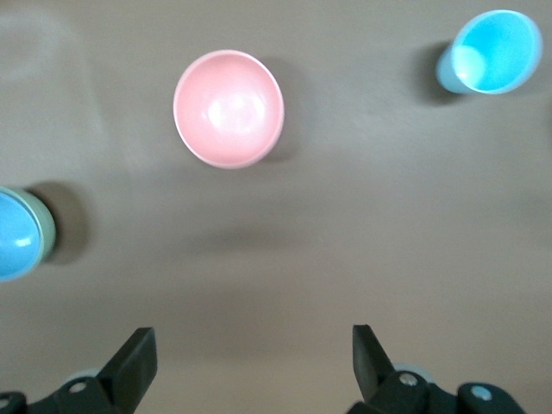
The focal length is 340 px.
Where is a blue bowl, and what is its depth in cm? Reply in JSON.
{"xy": [15, 235], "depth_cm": 49.8}
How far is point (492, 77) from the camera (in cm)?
37.6
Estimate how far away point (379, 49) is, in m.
0.409
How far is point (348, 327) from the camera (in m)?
0.492
